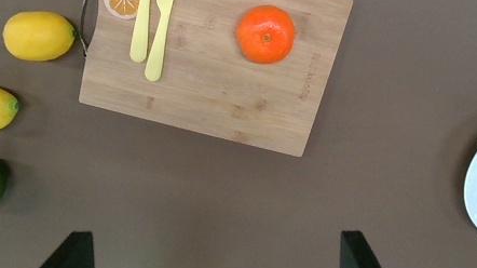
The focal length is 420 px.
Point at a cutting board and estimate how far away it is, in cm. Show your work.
Position in the image: (214, 93)
Edges: (97, 16), (328, 75)
Apparent size = √((328 - 97)² + (75 - 16)²) = 238 px
True size ≈ 32.5 cm
Distance = focal length · true size / apparent size = 420 · 32.5 / 238 = 57.4 cm
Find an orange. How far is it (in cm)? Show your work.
Position in the image: (267, 27)
Edges: (236, 34), (294, 34)
Apparent size = 294 - 236 = 58 px
True size ≈ 7.1 cm
Distance = focal length · true size / apparent size = 420 · 7.1 / 58 = 51.4 cm
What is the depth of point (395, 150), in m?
0.630
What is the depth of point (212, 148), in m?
0.619
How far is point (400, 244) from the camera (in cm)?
67.0
